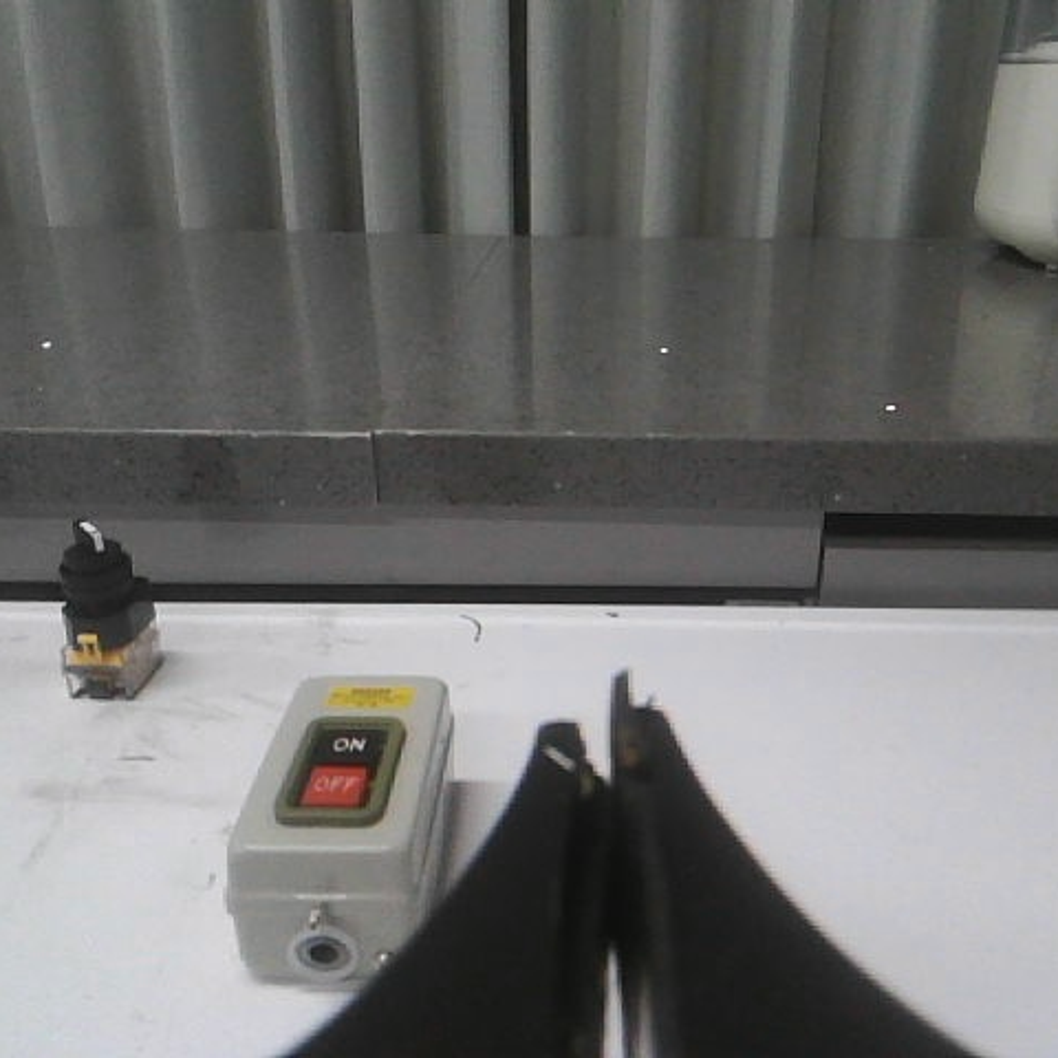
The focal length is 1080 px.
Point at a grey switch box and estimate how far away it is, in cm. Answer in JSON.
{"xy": [342, 823], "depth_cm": 32.4}
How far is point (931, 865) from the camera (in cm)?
38.4
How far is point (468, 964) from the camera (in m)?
0.07
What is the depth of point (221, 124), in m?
1.08
